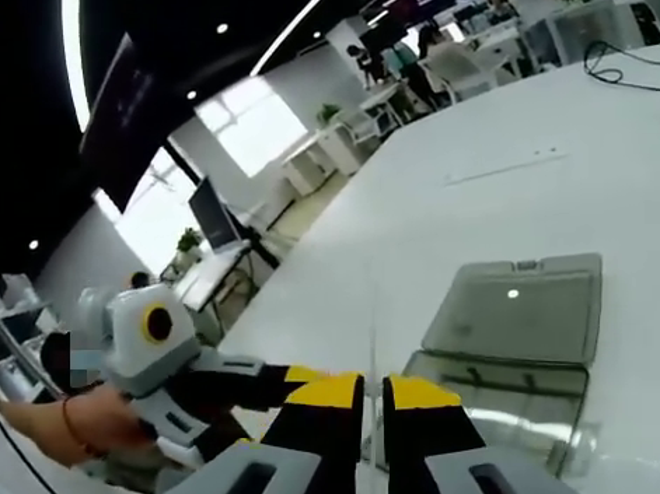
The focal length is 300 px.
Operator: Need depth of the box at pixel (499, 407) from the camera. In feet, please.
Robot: 0.6 feet
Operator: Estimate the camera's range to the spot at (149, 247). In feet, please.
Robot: 13.5 feet
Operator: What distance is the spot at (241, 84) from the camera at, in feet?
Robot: 16.2 feet
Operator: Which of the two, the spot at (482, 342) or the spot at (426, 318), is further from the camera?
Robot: the spot at (426, 318)
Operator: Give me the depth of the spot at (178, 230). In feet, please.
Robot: 14.3 feet
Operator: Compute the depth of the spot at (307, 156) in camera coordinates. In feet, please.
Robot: 16.0 feet
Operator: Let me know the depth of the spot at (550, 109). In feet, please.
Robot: 1.6 feet
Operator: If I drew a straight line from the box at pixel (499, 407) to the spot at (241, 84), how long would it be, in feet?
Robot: 19.9 feet
